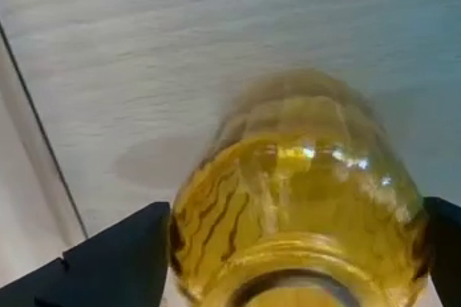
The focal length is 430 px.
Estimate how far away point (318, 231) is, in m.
0.081
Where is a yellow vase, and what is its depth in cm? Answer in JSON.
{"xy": [298, 246], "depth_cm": 7.9}
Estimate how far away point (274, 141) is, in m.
0.087
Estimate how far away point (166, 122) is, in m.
0.162
